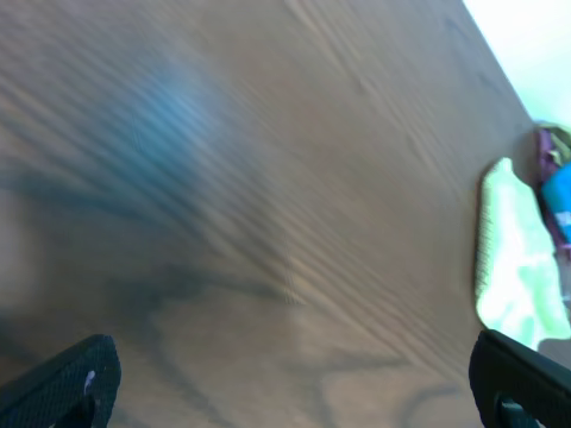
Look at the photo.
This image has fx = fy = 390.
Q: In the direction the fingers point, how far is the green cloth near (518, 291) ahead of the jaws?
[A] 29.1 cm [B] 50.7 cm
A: [A] 29.1 cm
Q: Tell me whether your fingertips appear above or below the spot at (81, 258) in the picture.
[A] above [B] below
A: [B] below
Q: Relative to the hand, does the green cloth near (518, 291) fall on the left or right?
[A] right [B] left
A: [A] right
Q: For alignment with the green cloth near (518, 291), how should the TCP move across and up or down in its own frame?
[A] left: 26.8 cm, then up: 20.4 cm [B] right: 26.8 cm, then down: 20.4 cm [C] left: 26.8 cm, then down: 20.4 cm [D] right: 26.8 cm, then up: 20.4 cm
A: [B] right: 26.8 cm, then down: 20.4 cm
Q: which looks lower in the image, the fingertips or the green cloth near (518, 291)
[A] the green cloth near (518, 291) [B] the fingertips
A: [B] the fingertips
